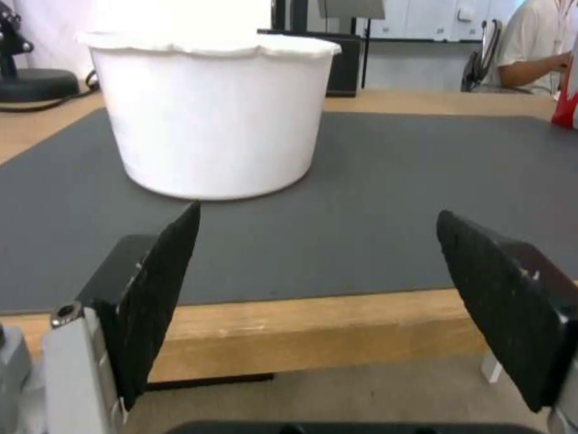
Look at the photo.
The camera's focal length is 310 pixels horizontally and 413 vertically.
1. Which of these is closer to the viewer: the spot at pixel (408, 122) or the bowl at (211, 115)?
The nearer one is the bowl at (211, 115).
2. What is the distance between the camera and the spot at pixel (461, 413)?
Estimated at 104.3 centimeters.
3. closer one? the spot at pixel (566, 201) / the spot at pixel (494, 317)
That would be the spot at pixel (494, 317).
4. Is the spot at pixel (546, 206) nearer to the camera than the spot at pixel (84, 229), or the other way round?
The spot at pixel (84, 229) is nearer.
